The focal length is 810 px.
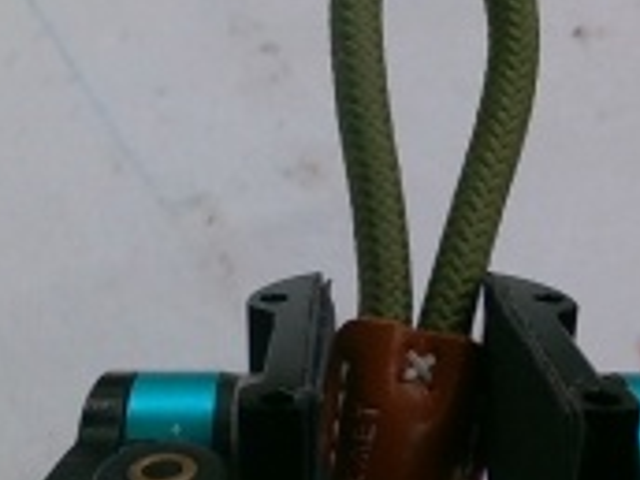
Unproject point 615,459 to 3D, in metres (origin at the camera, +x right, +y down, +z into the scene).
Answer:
(0.028, 0.020, 0.073)

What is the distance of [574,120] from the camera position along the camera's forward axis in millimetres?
270

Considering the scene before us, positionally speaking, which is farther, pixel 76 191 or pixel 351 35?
pixel 76 191

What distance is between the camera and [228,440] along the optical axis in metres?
0.081

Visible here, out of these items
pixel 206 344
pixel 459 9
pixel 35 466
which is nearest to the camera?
pixel 35 466

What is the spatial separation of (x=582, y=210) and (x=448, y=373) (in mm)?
166

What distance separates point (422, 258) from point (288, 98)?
0.071 m

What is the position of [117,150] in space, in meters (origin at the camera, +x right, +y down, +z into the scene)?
(-0.058, -0.025, 0.236)

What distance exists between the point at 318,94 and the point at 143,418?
0.192 metres

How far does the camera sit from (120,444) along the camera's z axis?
81 mm

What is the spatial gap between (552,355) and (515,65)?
0.039 metres

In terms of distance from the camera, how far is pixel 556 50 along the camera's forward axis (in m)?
0.293

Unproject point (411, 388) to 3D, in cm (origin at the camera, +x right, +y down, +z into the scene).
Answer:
(1.1, 1.7, 9.3)

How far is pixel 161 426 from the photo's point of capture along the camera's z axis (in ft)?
0.270

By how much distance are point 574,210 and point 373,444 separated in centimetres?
17.1

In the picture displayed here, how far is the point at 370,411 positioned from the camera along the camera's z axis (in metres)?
0.093

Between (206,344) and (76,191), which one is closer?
(206,344)

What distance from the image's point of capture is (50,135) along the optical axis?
237mm

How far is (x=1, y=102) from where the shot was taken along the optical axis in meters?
0.243

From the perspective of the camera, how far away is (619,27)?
30.7cm

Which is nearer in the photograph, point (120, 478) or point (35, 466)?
point (120, 478)

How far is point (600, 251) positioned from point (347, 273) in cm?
7.7

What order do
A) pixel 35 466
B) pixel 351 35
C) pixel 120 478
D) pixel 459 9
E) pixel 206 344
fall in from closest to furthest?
pixel 120 478 → pixel 351 35 → pixel 35 466 → pixel 206 344 → pixel 459 9
